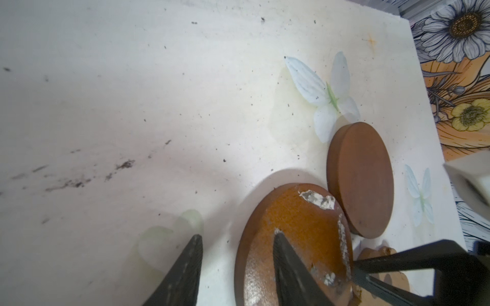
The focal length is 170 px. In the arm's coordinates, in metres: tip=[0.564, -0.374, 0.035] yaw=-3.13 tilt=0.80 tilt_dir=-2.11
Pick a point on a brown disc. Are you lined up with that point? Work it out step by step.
Brown disc: pixel (359, 174)
Where the gripper would land if lowered vertically: (226, 239)
Gap right in the image ≈ 0.141 m
Gap up in the image ≈ 0.039 m
Image right, in the arm's axes = (cos(yaw), sin(yaw)) = (cos(-3.13), sin(-3.13)) = (-1.000, -0.012)
Image up, in the arm's axes = (-sin(yaw), cos(yaw)) = (0.012, -1.000)
Move = gap right × image right + gap up × image up = 0.141 × (-1.000, -0.012) + 0.039 × (0.012, -1.000) = (-0.141, -0.041) m
Goal = tip + move = (0.564, -0.374) + (-0.141, -0.041) = (0.423, -0.415) m
Distance to move = √((-0.141)² + (-0.041)²) = 0.147 m
Lined up (within 0.02 m)? 0.147 ≥ 0.02, so no
